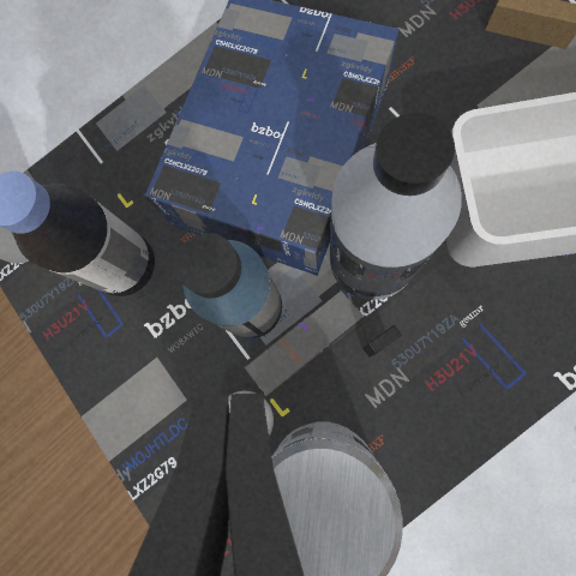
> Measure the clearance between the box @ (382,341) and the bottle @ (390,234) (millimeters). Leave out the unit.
25
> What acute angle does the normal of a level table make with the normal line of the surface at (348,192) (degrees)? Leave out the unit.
62
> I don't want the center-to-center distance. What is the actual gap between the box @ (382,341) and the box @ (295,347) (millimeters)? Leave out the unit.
15
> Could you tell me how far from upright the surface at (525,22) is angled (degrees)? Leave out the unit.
0
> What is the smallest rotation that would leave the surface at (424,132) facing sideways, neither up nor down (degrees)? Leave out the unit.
90
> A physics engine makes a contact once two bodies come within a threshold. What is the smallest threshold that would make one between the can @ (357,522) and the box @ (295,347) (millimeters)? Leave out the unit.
29
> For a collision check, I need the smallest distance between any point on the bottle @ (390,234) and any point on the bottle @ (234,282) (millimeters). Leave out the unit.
43
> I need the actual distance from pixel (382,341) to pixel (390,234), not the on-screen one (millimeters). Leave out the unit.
90
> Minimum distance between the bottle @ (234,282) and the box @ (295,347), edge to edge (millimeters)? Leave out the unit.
12
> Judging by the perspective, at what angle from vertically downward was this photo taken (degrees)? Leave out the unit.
12
